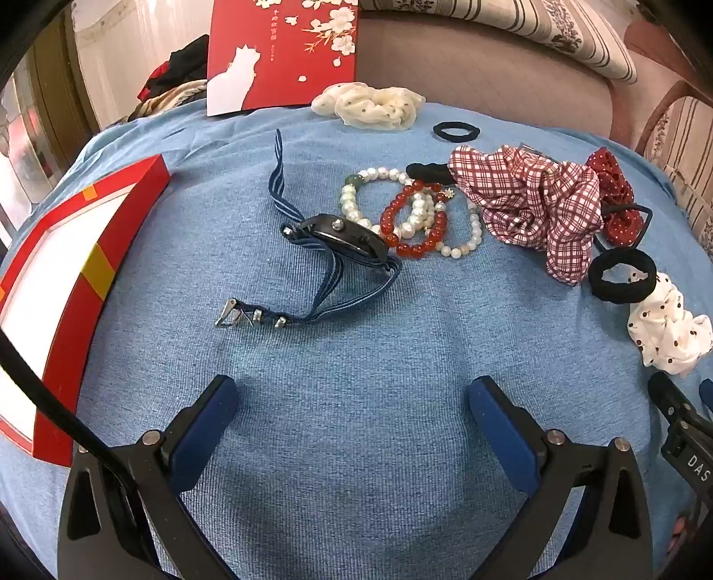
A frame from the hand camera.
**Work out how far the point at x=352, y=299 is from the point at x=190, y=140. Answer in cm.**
around 33.3 centimeters

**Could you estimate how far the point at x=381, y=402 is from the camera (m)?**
around 0.097 meters

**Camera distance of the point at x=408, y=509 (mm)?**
around 73 millimeters

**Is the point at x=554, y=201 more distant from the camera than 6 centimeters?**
yep

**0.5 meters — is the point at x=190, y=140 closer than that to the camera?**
yep

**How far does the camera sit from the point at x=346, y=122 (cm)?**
around 24.0 centimeters

